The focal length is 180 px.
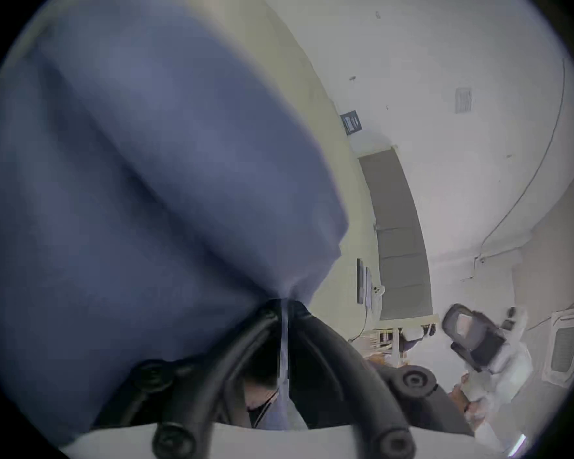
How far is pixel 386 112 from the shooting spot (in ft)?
3.146

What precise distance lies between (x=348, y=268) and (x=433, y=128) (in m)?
1.379

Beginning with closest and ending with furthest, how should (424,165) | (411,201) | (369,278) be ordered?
(369,278) < (411,201) < (424,165)

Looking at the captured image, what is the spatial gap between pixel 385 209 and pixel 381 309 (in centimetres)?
56.4

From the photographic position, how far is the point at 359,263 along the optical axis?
579 millimetres

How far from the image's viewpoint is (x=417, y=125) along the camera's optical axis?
0.985 metres

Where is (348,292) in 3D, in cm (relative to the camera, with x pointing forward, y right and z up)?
(45.3, 16.3, -16.7)

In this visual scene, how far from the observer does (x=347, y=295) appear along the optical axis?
0.439 m

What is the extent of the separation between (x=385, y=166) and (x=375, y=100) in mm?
456

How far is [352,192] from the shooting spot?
2.111ft

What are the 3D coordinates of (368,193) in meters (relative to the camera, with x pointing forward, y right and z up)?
(1.036, 0.492, 0.219)

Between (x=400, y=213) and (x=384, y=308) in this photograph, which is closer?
(x=384, y=308)

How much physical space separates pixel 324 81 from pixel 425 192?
1.586 meters

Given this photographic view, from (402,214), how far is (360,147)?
651 millimetres

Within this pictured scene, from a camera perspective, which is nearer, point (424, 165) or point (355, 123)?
point (355, 123)

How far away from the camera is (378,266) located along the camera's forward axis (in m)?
0.886

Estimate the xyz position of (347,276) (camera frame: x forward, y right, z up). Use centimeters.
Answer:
(45.2, 15.6, -12.2)

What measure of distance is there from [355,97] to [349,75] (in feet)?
0.513

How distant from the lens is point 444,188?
1497 millimetres

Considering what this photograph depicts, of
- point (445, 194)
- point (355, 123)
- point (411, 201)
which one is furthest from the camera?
point (445, 194)

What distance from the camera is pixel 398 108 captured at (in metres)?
0.912

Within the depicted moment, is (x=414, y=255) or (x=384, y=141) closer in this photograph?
(x=414, y=255)

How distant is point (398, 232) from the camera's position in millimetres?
904
